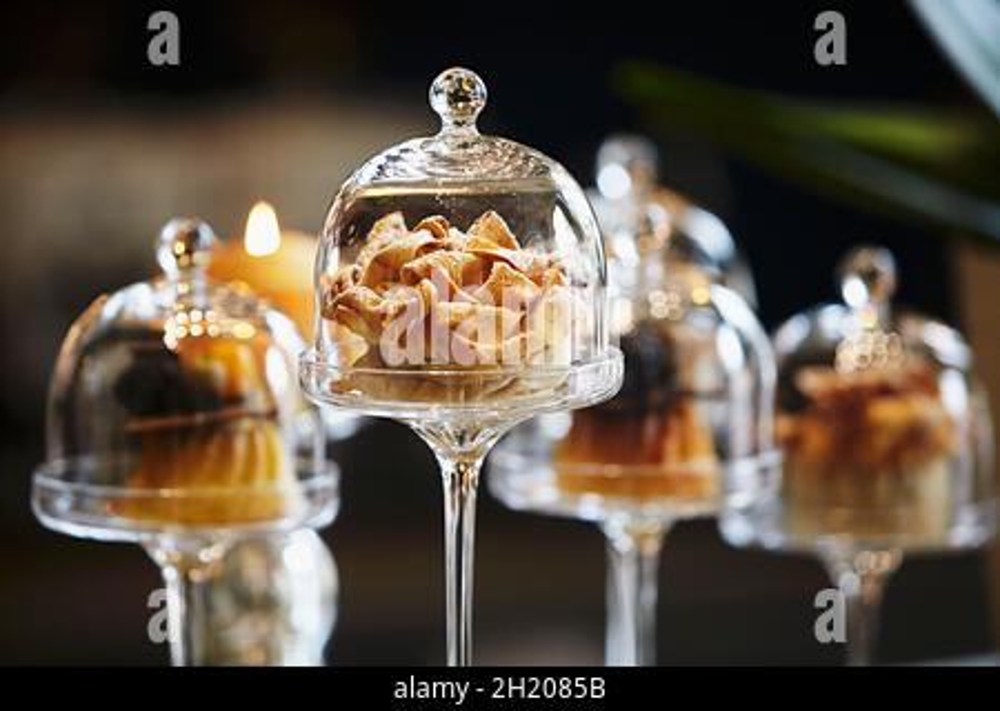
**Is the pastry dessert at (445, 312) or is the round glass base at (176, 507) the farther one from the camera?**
It would be the round glass base.

